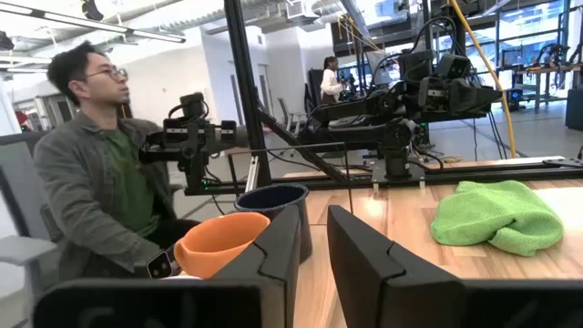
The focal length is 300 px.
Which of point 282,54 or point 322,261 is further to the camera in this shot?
point 282,54

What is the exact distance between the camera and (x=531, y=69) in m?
4.622

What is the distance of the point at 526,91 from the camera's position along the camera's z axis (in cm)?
475.5

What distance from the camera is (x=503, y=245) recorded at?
1.336ft

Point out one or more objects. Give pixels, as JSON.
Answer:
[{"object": "seated person", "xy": [100, 182]}]

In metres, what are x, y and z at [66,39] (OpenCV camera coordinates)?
(-3.712, -2.107, 4.878)

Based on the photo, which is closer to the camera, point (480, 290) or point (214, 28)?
point (480, 290)

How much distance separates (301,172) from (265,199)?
475 mm

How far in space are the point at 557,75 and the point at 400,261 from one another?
6.172 metres

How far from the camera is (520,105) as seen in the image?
484.0 centimetres

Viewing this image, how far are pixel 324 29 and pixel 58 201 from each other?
16.713 feet

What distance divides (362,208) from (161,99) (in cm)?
530.8

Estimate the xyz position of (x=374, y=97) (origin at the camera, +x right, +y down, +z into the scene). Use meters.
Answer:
(0.201, -0.160, 0.696)

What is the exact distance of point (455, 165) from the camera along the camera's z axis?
0.783 metres

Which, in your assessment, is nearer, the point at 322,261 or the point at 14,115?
the point at 322,261

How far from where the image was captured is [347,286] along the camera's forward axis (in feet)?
0.261

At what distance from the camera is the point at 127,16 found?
4.475m

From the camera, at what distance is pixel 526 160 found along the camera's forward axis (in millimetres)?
735
